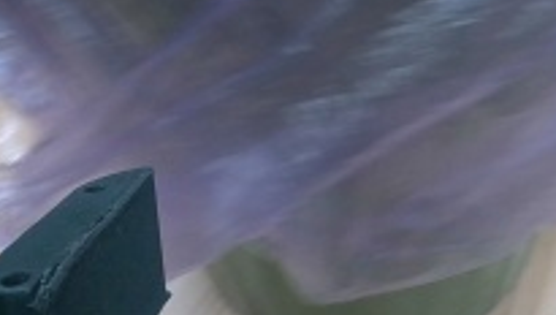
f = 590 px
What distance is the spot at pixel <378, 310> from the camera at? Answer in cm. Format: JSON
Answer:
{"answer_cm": 20.9}
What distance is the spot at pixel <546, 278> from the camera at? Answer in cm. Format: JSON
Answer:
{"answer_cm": 24.5}
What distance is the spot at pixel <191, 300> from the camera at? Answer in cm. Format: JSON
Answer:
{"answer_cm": 26.5}
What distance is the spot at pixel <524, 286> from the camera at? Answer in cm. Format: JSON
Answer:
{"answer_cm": 24.4}
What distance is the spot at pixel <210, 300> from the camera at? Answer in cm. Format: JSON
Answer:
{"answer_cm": 26.4}
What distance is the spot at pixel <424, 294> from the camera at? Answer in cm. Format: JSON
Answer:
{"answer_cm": 20.6}
